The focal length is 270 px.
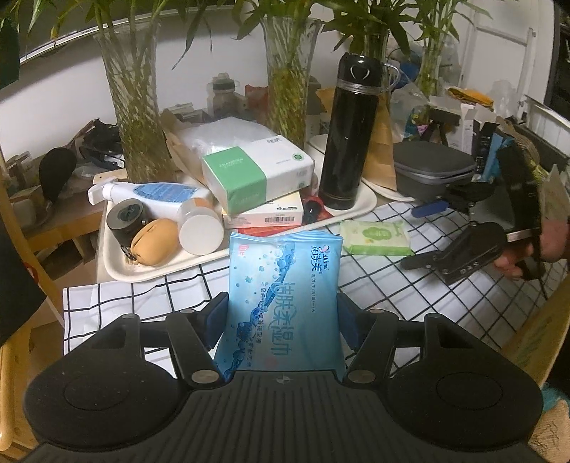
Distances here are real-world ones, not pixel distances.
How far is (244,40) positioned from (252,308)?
973mm

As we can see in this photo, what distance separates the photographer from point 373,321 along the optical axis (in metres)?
0.10

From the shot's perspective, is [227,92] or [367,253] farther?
[227,92]

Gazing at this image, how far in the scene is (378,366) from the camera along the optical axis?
6.4 centimetres

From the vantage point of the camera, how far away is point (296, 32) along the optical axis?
1.060 ft

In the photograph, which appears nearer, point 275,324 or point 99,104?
point 275,324

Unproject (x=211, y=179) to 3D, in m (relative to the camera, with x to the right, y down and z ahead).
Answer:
(-0.095, -0.077, 0.337)

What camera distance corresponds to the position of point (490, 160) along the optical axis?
52.8cm

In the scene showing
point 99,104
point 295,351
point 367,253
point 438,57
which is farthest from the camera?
point 99,104

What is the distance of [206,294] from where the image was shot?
0.29 m

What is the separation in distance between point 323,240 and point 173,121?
412 millimetres

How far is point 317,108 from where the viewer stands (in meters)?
0.72

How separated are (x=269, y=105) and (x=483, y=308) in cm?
47.8

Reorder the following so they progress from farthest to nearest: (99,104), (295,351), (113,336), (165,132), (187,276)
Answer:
(99,104)
(165,132)
(187,276)
(295,351)
(113,336)

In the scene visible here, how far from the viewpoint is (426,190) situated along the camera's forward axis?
404 millimetres

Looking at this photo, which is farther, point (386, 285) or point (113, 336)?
point (386, 285)

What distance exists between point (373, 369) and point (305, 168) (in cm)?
31.7

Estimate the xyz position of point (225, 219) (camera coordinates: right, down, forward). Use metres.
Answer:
(-0.078, -0.024, 0.351)

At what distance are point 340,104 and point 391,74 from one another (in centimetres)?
10.0

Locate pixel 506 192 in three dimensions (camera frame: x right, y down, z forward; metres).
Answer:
(0.281, -0.056, 0.239)

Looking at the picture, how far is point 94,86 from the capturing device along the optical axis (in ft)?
2.00

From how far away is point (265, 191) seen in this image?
1.115 ft

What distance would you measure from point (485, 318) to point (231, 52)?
101.3 centimetres
